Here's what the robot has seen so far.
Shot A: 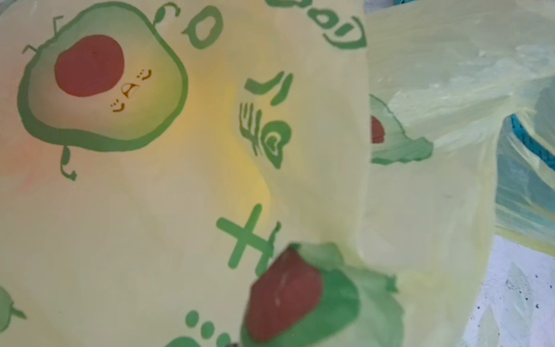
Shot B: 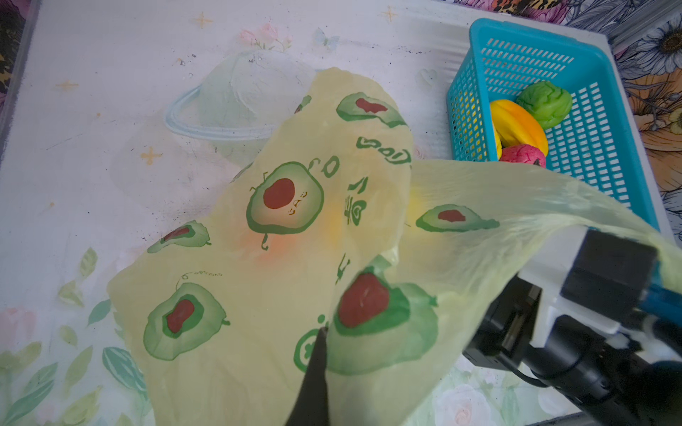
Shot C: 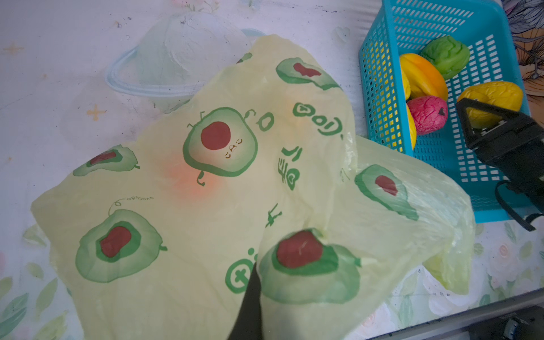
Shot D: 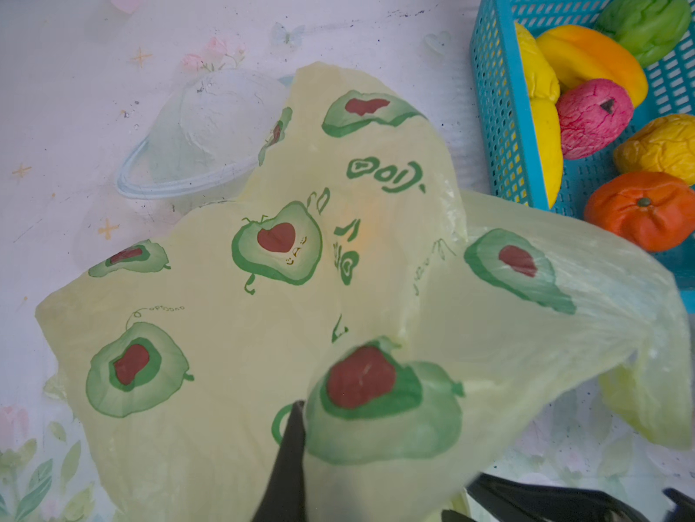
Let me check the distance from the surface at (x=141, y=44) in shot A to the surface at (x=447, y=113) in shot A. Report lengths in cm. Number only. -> 12.7
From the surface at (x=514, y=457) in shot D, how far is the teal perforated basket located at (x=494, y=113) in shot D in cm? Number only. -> 33.2
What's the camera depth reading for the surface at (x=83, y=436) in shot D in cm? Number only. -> 27.6
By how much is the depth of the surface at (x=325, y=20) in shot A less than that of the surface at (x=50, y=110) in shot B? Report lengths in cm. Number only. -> 18.0
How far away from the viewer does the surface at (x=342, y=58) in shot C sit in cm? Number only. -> 38.6
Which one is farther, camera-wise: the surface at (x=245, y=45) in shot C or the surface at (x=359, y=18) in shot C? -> surface at (x=359, y=18) in shot C
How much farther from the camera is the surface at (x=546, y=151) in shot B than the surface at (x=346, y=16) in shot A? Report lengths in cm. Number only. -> 28.1
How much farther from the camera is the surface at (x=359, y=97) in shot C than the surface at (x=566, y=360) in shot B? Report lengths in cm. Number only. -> 20.9
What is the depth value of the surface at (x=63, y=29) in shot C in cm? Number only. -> 28.9
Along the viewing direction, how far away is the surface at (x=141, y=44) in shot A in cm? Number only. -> 17.0
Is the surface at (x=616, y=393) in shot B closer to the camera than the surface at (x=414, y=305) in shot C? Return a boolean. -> true
